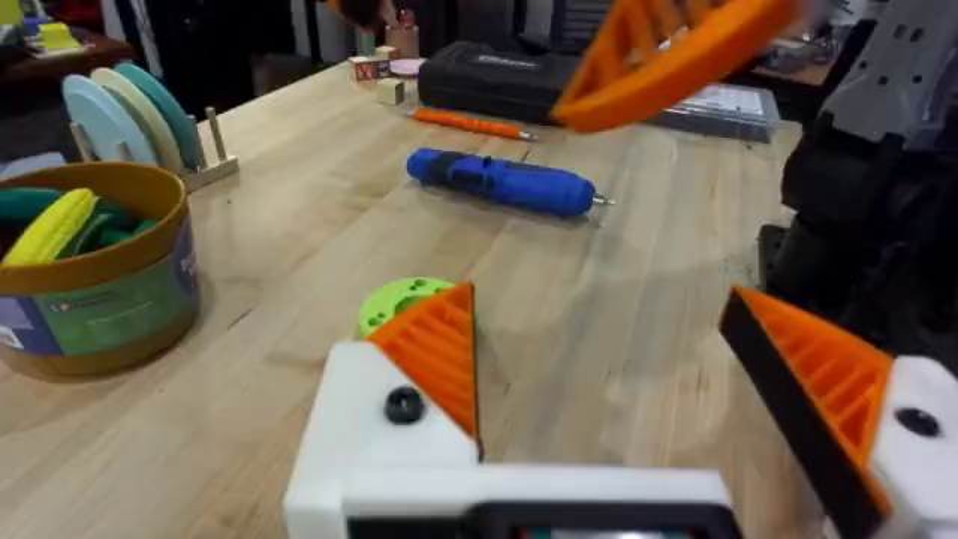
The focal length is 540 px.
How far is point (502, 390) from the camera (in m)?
0.375
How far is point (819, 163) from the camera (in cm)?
38.4
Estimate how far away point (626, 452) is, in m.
0.339
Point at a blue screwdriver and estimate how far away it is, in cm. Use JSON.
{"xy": [502, 178], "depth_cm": 56.2}
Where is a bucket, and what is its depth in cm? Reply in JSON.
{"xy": [98, 270], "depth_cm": 31.5}
